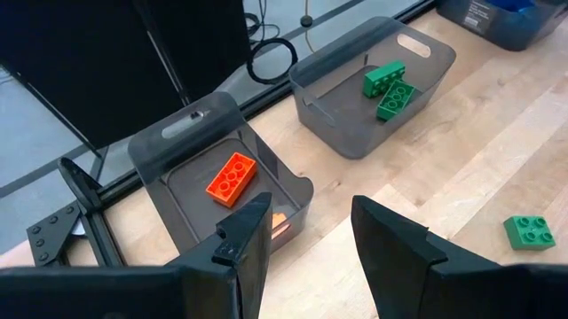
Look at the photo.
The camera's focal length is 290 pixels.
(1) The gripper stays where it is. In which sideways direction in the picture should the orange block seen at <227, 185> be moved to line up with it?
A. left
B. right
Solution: B.
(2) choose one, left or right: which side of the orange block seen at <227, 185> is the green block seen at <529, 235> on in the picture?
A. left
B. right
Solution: B.
